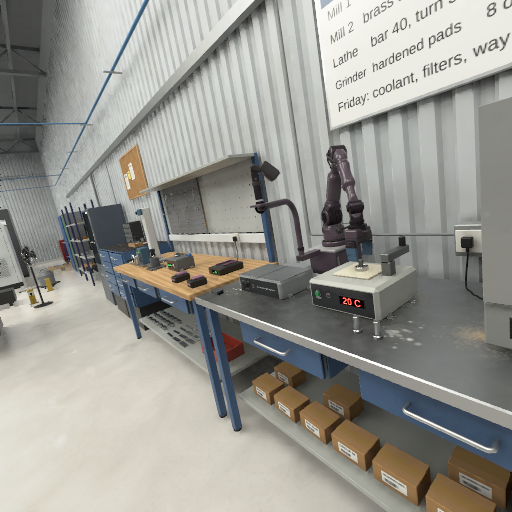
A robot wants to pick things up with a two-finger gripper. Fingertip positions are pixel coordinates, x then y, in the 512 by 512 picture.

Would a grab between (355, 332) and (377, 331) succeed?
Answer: No

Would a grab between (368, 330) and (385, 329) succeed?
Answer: Yes

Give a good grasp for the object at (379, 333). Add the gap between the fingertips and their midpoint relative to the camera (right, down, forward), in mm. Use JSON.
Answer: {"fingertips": [[368, 331], [386, 331]], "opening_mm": 48, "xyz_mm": [361, 224, 885]}

